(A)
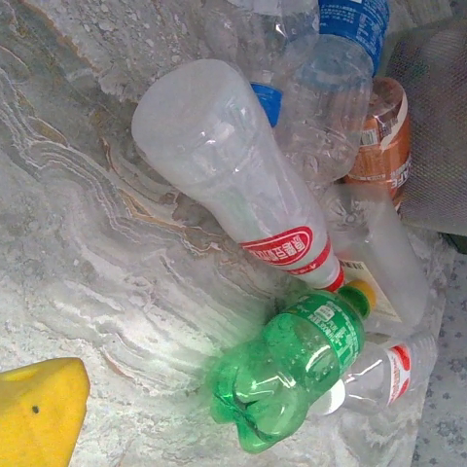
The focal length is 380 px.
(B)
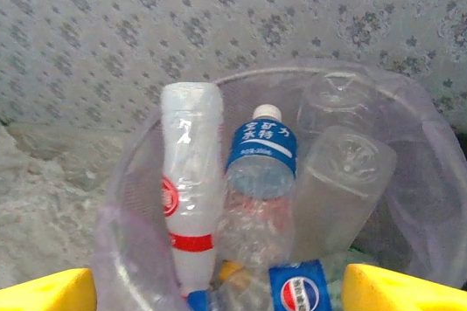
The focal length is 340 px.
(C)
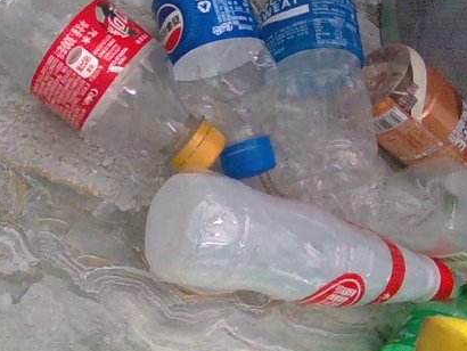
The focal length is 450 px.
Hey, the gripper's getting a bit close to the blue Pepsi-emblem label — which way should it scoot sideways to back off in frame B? Left.
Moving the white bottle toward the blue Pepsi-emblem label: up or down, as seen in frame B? Down.
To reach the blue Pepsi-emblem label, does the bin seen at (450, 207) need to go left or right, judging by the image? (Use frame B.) Left.
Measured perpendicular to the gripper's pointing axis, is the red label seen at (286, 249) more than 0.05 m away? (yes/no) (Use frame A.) No.
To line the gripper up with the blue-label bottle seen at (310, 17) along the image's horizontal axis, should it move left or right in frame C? Right.
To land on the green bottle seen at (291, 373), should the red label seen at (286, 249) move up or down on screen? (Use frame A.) Down.
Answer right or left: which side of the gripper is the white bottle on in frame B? Left.
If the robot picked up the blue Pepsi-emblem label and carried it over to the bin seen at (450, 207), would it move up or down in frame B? Up.
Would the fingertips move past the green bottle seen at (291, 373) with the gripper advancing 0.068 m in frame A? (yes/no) No.
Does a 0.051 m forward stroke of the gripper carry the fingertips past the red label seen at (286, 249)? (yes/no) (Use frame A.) No.
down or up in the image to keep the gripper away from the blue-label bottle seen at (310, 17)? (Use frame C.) Down.
